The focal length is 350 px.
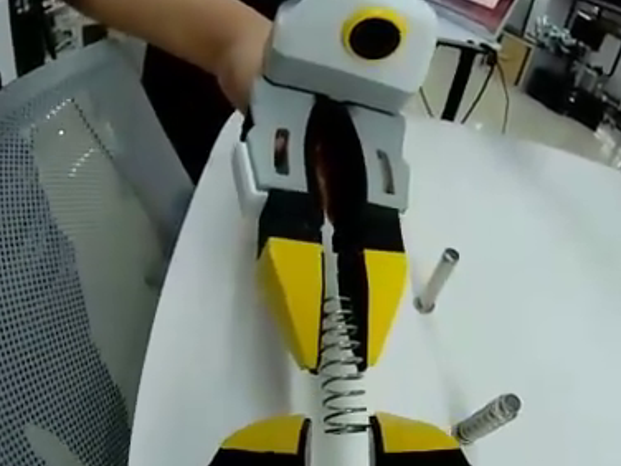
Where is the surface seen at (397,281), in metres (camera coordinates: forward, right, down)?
(0.138, 0.035, 0.020)

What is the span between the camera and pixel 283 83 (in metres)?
0.157

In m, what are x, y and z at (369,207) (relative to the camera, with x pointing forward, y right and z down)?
(0.149, 0.025, -0.011)

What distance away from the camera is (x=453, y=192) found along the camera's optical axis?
382 mm

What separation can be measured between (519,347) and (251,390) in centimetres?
20.5

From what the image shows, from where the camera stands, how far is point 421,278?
0.277 m

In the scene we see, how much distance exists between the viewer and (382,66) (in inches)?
5.77

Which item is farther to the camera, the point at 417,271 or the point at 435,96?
the point at 435,96

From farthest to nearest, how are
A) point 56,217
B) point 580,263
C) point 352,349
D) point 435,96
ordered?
point 435,96
point 580,263
point 56,217
point 352,349

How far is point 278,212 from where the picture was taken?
13.3cm

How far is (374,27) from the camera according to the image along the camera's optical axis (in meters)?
0.128

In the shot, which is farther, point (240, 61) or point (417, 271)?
point (417, 271)

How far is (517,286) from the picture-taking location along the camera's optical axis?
0.280 m

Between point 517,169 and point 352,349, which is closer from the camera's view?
point 352,349

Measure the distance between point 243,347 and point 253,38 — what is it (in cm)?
20.1

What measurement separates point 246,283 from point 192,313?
47 millimetres

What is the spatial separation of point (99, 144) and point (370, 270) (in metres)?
0.227

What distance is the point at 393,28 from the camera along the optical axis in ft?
0.423

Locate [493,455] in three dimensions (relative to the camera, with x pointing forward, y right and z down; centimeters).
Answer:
(16.7, 11.6, 13.9)

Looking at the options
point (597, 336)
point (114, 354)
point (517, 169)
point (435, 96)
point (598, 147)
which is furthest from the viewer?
point (598, 147)

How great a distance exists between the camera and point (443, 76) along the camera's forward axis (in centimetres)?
335.2

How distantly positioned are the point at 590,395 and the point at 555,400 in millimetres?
44

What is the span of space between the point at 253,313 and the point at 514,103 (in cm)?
457.9
